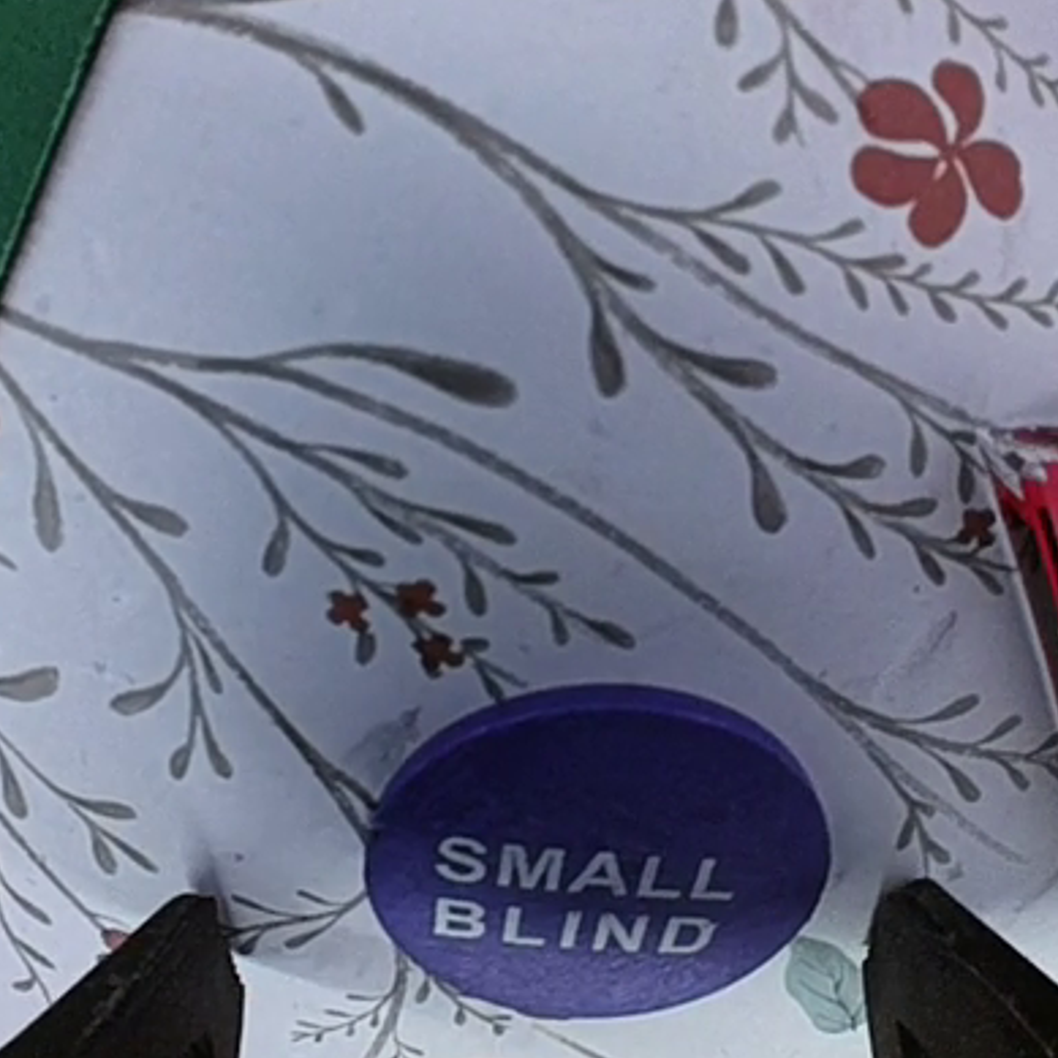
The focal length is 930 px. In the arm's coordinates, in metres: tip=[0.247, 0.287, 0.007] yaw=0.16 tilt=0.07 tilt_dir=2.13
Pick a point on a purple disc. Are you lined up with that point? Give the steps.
Purple disc: at (599, 849)
Going straight down, the gripper lands at: (552, 944)
Gap right in the picture ≈ 0.005 m
Gap up in the picture ≈ 0.017 m
Picture right, in the arm's axes = (cos(yaw), sin(yaw)) = (cos(0.16), sin(0.16)) = (0.987, 0.159)
Picture up, in the arm's axes = (-sin(yaw), cos(yaw)) = (-0.159, 0.987)
Move = gap right × picture right + gap up × picture up = 0.005 × (0.987, 0.159) + 0.017 × (-0.159, 0.987) = (0.002, 0.018) m
New position = tip + move = (0.247, 0.287) + (0.002, 0.018) = (0.249, 0.305) m
Length of the move = √(0.002² + 0.018²) = 0.018 m
Lined up (within 0.02 m)? 0.018 < 0.02, so yes
